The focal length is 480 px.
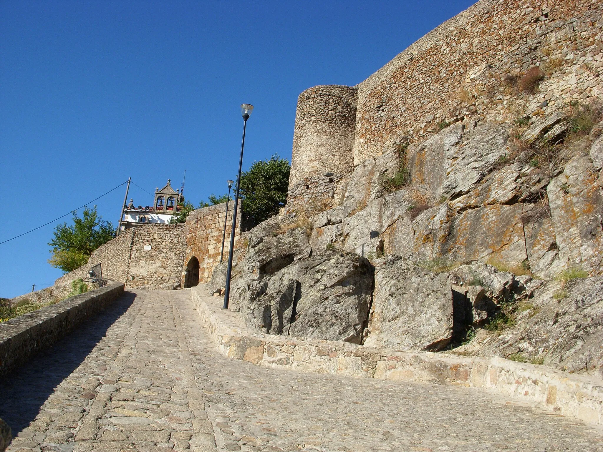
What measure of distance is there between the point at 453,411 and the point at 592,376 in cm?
154

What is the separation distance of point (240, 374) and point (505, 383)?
3272 mm

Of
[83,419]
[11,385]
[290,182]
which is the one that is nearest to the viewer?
[83,419]

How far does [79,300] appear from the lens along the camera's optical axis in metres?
9.87

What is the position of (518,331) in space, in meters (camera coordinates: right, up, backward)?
(3.40, -1.65, -7.44)

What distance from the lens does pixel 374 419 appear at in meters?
4.32

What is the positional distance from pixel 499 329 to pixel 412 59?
11.4 m

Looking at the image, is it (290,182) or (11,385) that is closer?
(11,385)

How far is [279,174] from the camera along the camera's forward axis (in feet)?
83.9

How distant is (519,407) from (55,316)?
6.43 metres

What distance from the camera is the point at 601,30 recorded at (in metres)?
11.2

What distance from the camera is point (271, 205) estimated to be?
24984 mm

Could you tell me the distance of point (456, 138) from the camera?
41.4 feet

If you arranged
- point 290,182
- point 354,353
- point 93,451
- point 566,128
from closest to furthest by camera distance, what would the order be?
point 93,451, point 354,353, point 566,128, point 290,182

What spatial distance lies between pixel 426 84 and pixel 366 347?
11254 mm

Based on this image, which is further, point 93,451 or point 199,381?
point 199,381

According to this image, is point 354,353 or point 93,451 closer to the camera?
point 93,451

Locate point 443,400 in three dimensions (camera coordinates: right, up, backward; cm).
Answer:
(156, -192, -521)

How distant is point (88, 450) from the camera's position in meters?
3.14

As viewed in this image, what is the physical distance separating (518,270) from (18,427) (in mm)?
8393

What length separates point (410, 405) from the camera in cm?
498

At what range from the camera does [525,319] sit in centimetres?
775

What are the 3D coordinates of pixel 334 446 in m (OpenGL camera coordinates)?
(0.25, -1.63, -3.52)
